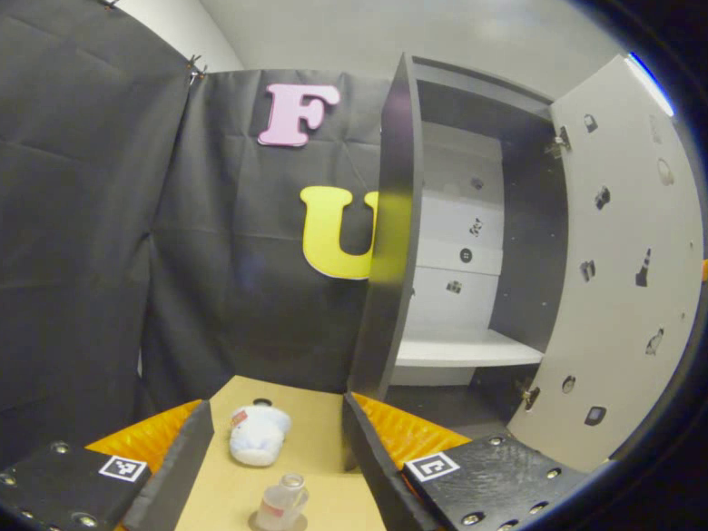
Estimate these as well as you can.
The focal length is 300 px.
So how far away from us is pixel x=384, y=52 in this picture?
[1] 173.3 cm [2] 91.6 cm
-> [1]
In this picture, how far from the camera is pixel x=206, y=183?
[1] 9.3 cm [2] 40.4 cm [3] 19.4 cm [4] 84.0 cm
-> [4]
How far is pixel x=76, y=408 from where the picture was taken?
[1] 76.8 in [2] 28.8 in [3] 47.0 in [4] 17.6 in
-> [4]
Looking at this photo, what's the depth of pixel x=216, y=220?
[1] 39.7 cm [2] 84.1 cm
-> [2]
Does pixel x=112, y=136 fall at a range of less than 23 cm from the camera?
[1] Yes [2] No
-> [2]
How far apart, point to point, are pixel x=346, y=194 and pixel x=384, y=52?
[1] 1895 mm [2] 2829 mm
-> [1]
